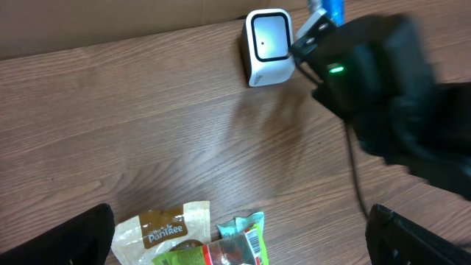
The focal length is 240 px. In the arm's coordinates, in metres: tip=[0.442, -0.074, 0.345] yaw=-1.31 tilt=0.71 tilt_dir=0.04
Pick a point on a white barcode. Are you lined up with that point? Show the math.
White barcode: pixel (252, 235)
Where the gripper would land if lowered vertically: (199, 196)
Error right in the picture ≈ 0.084 m
Error up in the picture ≈ -0.059 m
Picture right, in the arm's axes = (cos(yaw), sin(yaw)) = (cos(-1.31), sin(-1.31)) = (0.258, -0.966)
Picture up, in the arm's axes = (-sin(yaw), cos(yaw)) = (0.966, 0.258)
Move = error right × picture right + error up × picture up = 0.084 × (0.258, -0.966) + (-0.059) × (0.966, 0.258) = (-0.035, -0.096) m
Goal = tip + move = (0.442, -0.074) + (-0.035, -0.096) = (0.407, -0.170) m
Length of the move = √((-0.035)² + (-0.096)²) = 0.102 m
Lined up (within 0.02 m)? 0.102 ≥ 0.02, so no
